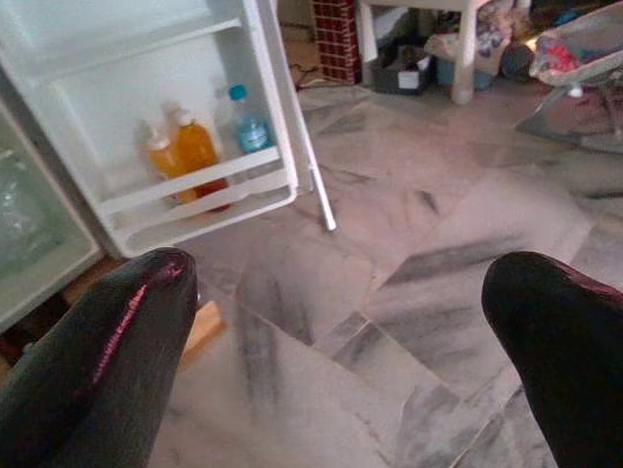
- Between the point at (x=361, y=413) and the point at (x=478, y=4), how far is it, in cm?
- Around 130.0cm.
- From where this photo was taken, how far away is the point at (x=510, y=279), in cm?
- About 9.2cm.
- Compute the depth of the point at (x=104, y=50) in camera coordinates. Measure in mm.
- The point at (x=104, y=50) sits about 711mm away.
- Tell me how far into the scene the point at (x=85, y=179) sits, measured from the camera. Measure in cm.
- Close to 79.1cm.
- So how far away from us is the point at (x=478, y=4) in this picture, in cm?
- Its depth is about 148.5cm.
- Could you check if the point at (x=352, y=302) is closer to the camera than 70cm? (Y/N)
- N
